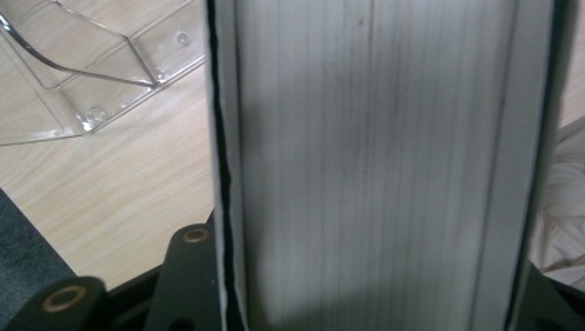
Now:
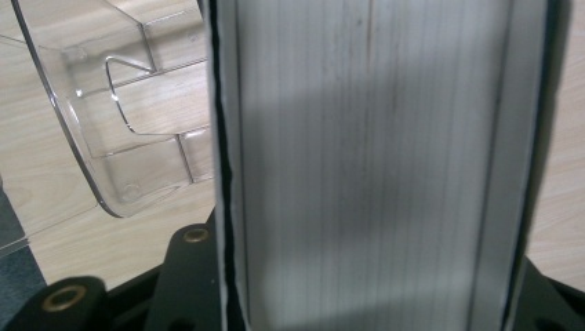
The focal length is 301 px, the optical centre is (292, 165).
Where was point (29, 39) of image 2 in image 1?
out of view
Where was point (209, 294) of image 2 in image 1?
on the gripper
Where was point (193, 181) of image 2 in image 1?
[159, 88]
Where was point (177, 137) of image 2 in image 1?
[128, 44]
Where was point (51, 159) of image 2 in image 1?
[7, 105]
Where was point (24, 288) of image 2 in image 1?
hidden
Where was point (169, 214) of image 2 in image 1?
[145, 131]
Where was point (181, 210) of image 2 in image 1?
[156, 123]
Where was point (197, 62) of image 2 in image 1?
out of view
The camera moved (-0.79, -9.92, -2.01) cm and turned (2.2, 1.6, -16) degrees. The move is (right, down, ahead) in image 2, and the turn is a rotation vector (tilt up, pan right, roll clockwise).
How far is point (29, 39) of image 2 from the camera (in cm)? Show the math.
Match in image 1: out of view, so can't triangulate
Depth by eye ~ 13.0 cm
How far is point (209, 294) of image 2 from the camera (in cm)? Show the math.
Match in image 1: it moves with the camera, so can't triangulate
Depth by eye ~ 6.0 cm
